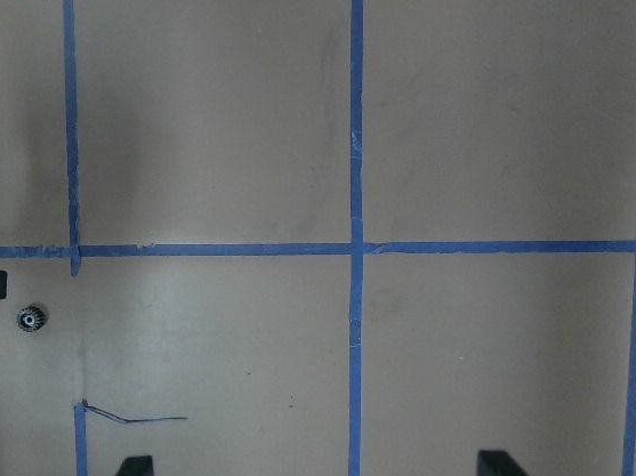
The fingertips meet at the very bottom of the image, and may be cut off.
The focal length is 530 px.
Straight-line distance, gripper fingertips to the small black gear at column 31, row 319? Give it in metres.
approximately 0.386 m
